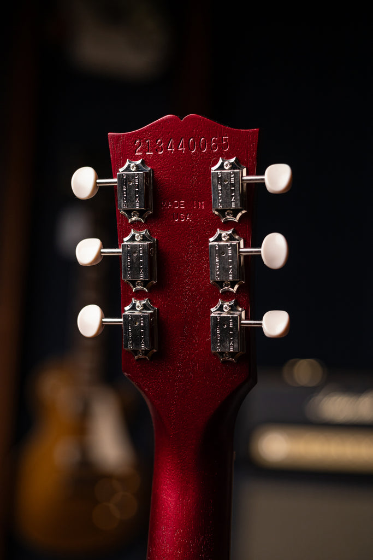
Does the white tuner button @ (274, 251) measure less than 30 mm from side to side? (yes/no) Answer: Yes
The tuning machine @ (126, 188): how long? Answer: 45 mm
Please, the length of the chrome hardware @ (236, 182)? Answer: 43 mm
